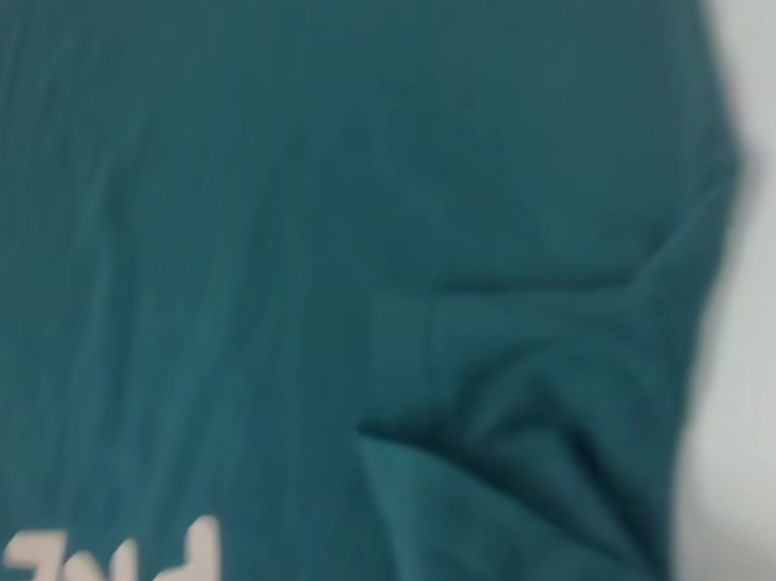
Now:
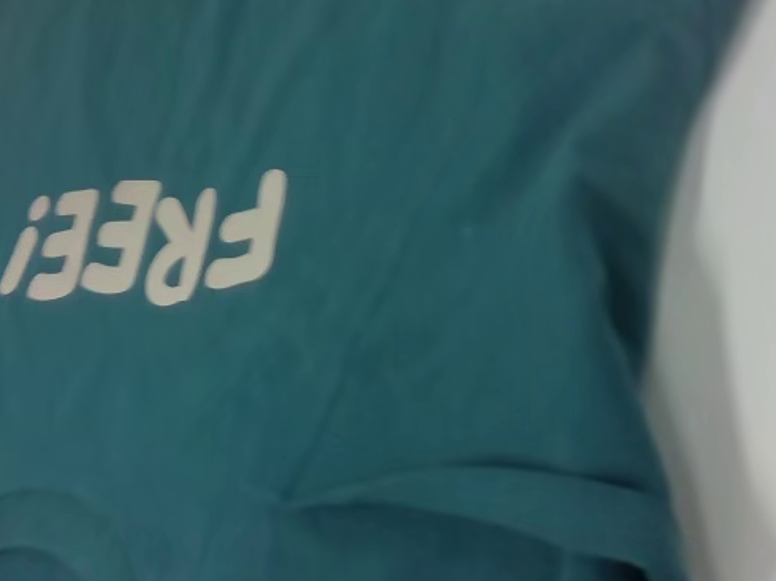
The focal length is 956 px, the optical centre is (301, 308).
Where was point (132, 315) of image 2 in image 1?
out of view
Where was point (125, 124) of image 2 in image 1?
[13, 461]
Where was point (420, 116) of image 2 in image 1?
[365, 448]
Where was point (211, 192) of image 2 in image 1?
[130, 544]
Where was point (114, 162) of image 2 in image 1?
[3, 506]
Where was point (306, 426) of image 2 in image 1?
out of view
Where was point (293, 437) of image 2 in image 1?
out of view
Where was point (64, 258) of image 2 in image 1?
out of view
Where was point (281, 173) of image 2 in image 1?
[211, 520]
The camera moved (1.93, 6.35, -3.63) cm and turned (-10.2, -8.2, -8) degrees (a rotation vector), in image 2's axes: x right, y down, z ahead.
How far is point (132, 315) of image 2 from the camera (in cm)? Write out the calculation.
Match in image 1: out of view, so can't triangulate
Depth ≈ 39.8 cm
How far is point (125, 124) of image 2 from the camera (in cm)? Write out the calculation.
Match in image 1: (13, 461)
Lens distortion: small
Corrected for the turn = (13, 461) rotated by (10.2, 8.2, 8) degrees = (153, 257)
Shift in y = 257 − 124 = 133 px
Pixels from centre = 257 − 308 = -51 px
Depth = (focal length × move down − pixels from centre × move ahead) / shift = (956 × 6.35 − (-51) × (-3.63)) / 133 = (6070.6 − 185.13) / 133 = 5885.47 / 133 = 44.3 cm
